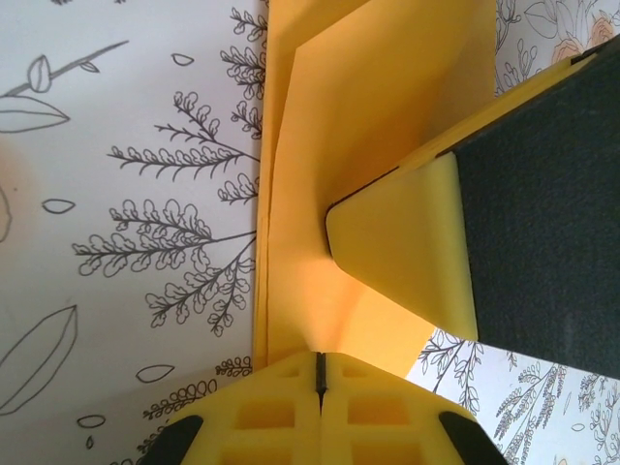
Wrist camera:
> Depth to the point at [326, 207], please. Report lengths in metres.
About 0.097 metres from the camera.
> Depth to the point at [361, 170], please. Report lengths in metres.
About 0.102 metres from the camera.
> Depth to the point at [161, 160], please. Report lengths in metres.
About 0.076 metres from the camera.
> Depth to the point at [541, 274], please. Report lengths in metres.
About 0.062 metres from the camera.
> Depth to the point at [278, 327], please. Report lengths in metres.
About 0.091 metres from the camera.
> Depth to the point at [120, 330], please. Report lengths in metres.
About 0.073 metres from the camera.
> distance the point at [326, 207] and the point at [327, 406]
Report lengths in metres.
approx 0.048 metres
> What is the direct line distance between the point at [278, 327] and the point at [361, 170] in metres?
That's roughly 0.046 metres.
